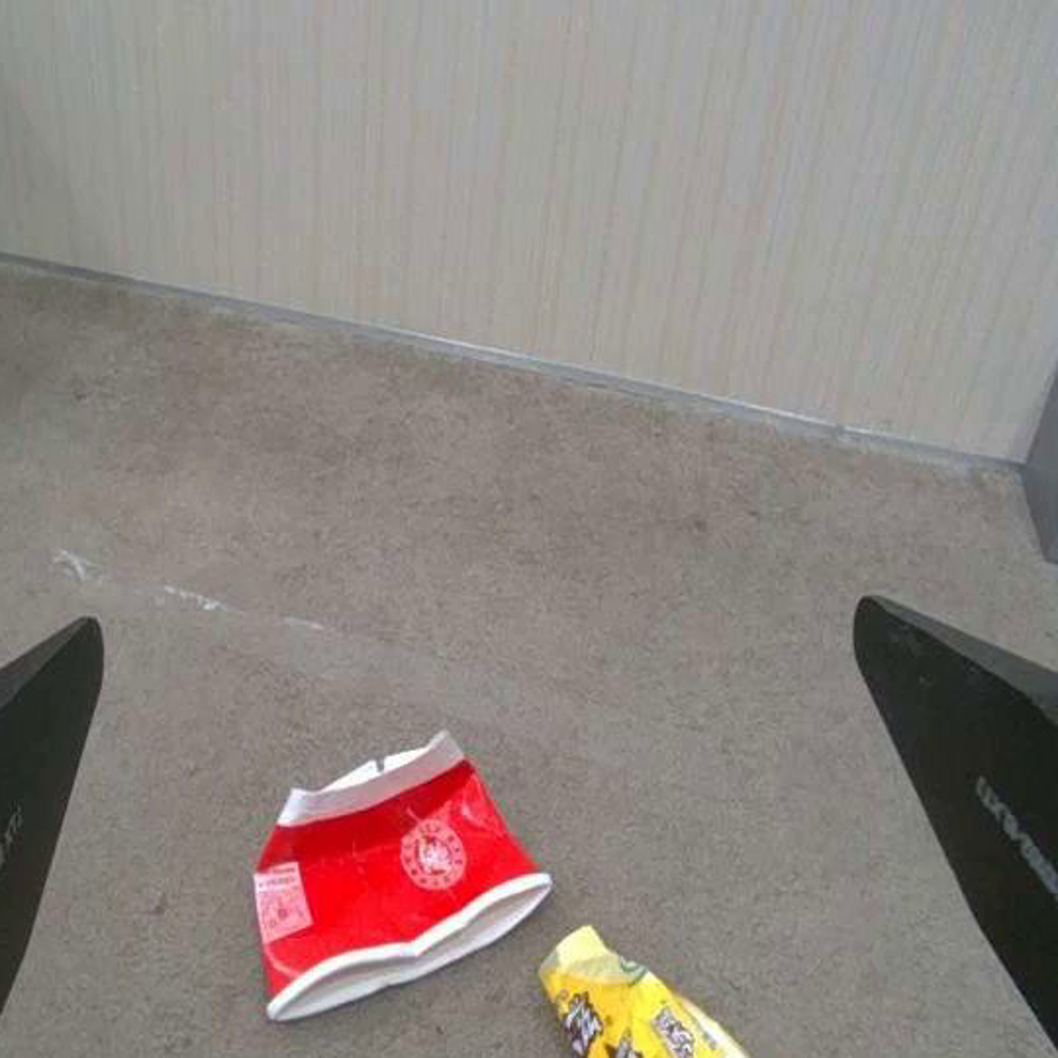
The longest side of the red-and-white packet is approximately 152 mm.
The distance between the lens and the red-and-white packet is 553 mm.
